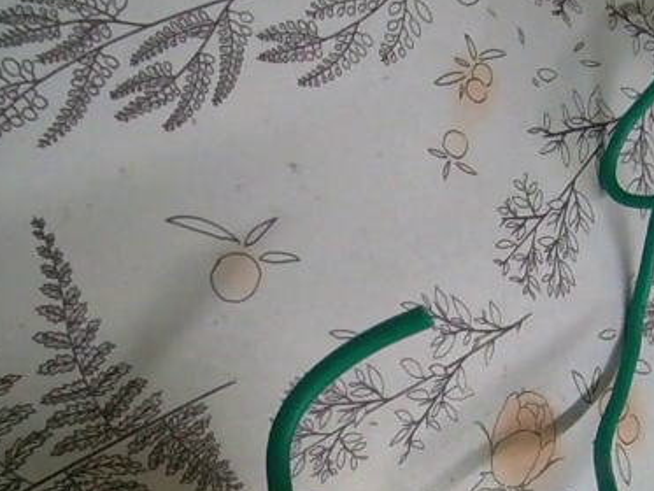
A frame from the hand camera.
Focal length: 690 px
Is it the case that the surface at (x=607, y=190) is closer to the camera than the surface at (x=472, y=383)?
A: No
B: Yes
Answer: A
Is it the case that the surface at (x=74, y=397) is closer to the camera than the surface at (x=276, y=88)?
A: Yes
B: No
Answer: A
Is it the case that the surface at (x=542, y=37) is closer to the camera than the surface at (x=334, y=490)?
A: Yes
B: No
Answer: B
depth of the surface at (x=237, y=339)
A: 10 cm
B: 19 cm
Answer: A
